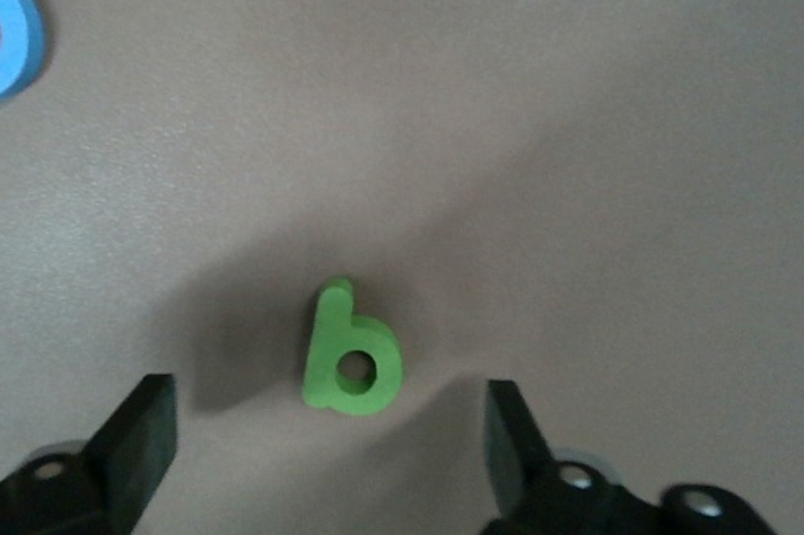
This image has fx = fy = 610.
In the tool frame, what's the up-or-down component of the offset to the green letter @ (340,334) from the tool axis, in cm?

2.6 cm up.

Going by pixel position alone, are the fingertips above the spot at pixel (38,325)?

No.

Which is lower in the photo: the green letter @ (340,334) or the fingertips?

The fingertips.

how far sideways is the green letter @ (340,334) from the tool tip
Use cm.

0.3 cm to the right.

